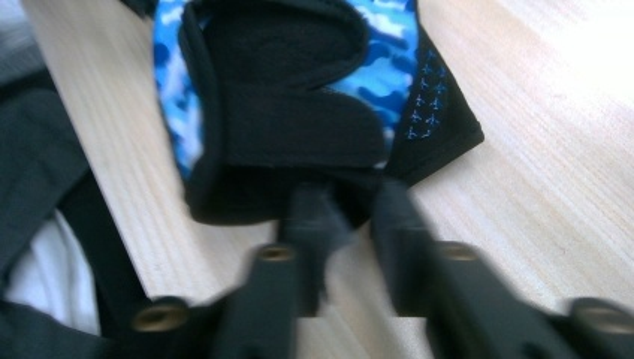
Of pixel column 549, row 268 and pixel column 367, row 186, is the latter farther from the camera? Write 1 for yes and 0 for no. 0
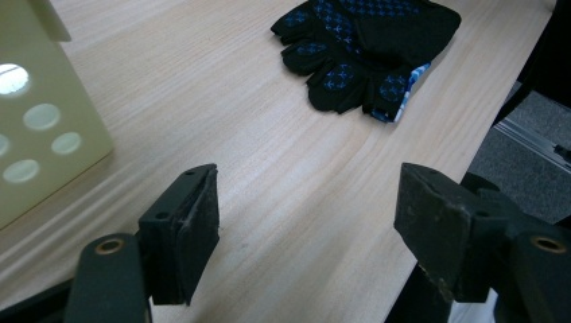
Of pixel column 53, row 128 and pixel column 299, row 119, is the latter farther from the camera? Write 1 for yes and 0 for no. 1
